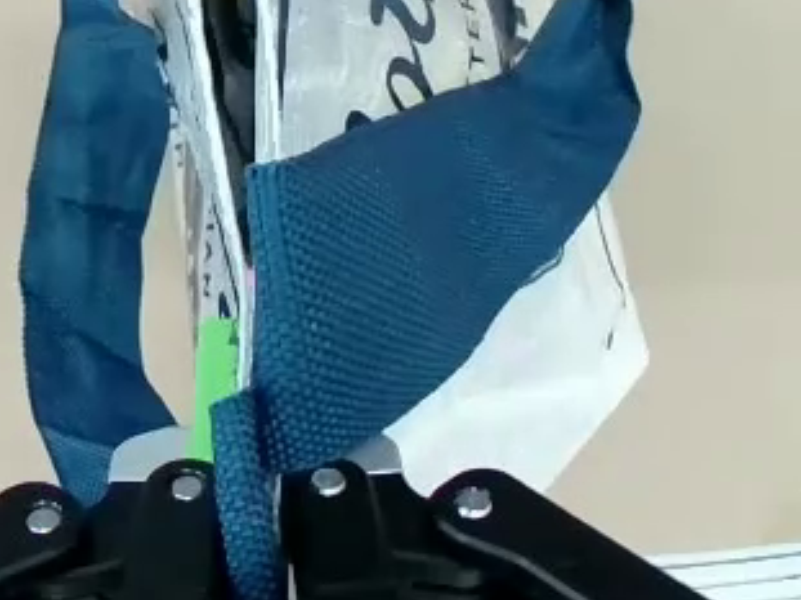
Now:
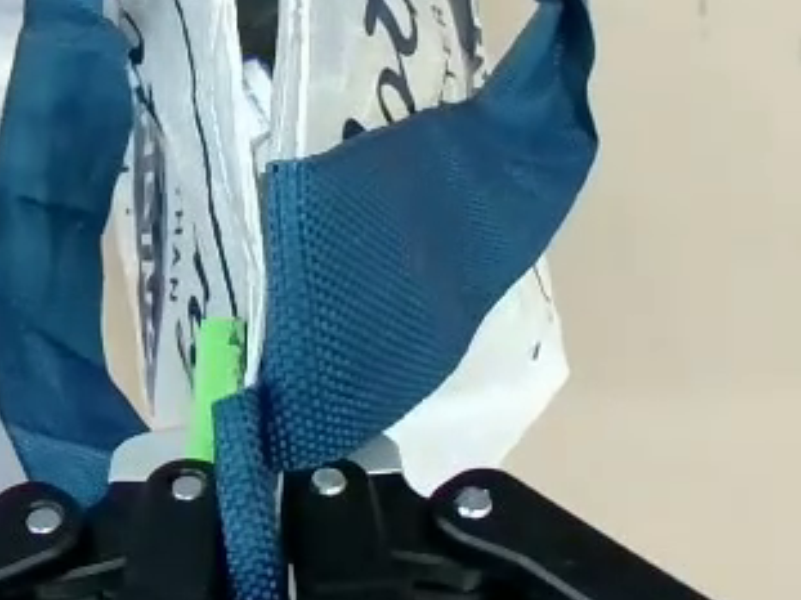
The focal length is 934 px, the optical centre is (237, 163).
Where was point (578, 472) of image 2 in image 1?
hidden
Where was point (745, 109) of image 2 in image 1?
out of view
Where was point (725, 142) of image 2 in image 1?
hidden
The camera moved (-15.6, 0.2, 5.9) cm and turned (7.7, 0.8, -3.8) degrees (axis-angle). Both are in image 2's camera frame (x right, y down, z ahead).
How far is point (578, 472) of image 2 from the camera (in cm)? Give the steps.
In image 1: hidden, so can't triangulate
Depth ≈ 45.3 cm
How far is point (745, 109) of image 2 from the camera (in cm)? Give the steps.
In image 1: out of view, so can't triangulate
Depth ≈ 40.4 cm
